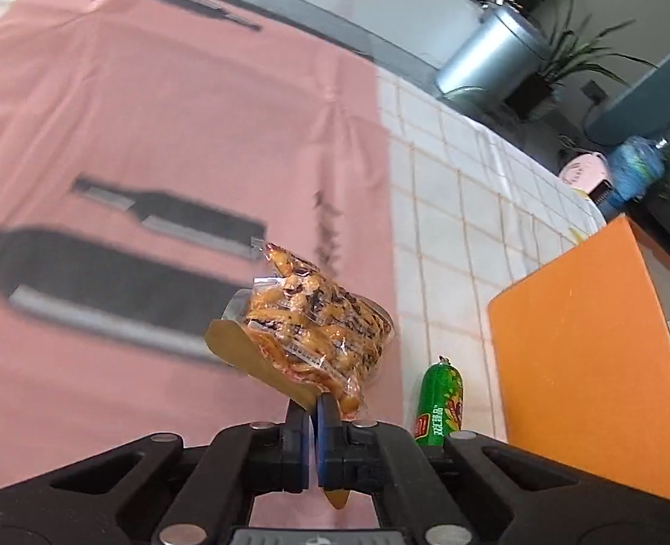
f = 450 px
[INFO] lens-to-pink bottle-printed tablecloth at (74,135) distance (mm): 199
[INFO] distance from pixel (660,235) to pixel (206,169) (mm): 3230
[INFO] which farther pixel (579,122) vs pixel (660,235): pixel (660,235)
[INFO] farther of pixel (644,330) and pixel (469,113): pixel (469,113)
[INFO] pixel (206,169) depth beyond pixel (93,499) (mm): 173
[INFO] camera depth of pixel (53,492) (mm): 59
